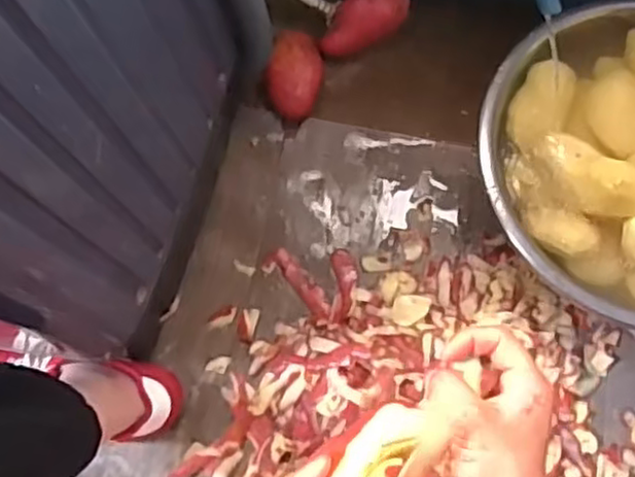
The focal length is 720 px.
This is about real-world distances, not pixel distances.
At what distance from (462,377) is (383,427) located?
61 mm

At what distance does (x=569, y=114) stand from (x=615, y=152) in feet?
0.24

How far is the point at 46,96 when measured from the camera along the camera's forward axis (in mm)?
489

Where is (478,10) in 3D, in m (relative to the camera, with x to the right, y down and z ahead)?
(0.206, -0.291, 0.885)

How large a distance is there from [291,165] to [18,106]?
455 millimetres

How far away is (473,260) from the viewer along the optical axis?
0.84m

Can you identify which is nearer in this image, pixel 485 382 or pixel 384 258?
pixel 485 382

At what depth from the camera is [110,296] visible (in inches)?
26.57

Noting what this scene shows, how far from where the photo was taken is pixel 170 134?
0.68 m

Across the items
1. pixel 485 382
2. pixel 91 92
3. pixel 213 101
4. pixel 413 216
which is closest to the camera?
pixel 485 382

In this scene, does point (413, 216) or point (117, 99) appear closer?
point (117, 99)

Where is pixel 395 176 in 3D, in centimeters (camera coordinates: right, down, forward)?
(9.9, -7.8, 88.2)

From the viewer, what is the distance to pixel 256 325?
0.84 metres

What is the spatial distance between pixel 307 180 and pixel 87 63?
1.292 ft

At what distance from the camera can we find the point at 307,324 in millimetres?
833

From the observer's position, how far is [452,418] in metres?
0.40

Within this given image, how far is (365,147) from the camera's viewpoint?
895 millimetres

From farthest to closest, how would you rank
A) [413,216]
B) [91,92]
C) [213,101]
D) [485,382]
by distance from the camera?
[413,216] > [213,101] > [91,92] > [485,382]

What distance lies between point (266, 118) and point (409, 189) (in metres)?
0.20

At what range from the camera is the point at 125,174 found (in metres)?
0.62

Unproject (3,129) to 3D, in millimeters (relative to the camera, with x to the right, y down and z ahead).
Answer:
(-191, -69, 463)

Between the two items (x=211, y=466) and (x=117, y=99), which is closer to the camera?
(x=117, y=99)

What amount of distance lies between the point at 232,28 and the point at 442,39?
29.4 cm
